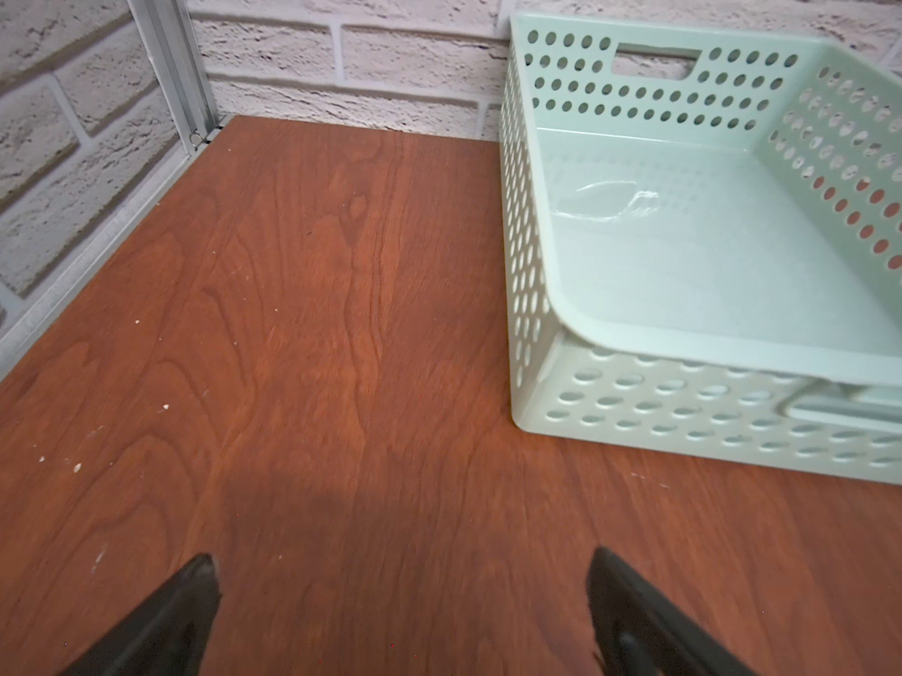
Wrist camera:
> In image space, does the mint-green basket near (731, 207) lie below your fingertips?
No.
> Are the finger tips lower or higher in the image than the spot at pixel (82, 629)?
The finger tips are higher in the image.
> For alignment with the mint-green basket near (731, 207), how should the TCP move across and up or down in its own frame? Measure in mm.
To line the gripper up with the mint-green basket near (731, 207) in its own frame, it should move 254 millimetres to the right and 43 millimetres up.
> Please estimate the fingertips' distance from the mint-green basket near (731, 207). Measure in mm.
From the fingertips, the distance to the mint-green basket comes to 357 millimetres.
